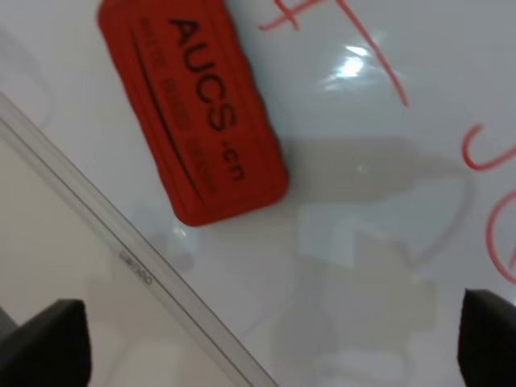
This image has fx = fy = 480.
[request] I need the distance between the fingertips and the eraser.
[1] 130 mm [2] 39 mm [3] 237 mm [4] 71 mm
[reply] [1]
